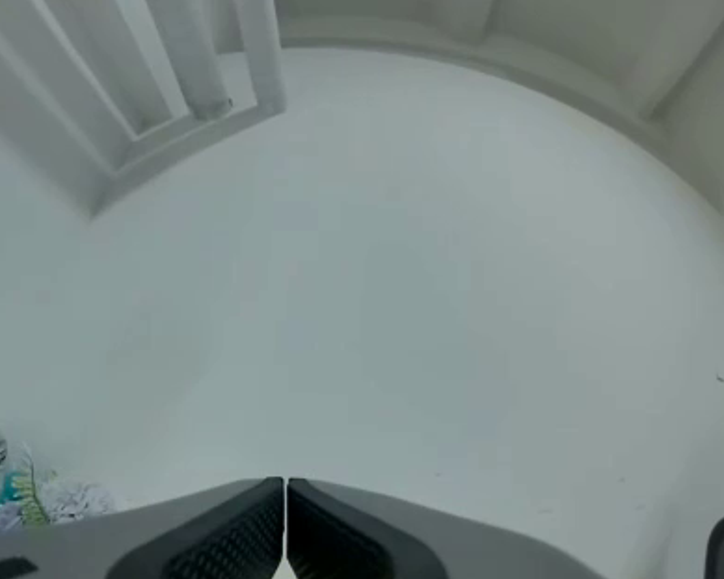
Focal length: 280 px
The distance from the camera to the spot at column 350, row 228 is 0.664 m.
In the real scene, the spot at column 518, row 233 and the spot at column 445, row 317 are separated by 0.332 m, point to point.
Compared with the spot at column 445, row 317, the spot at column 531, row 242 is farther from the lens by 0.121 m.
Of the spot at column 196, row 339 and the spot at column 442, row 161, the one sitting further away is the spot at column 442, row 161.
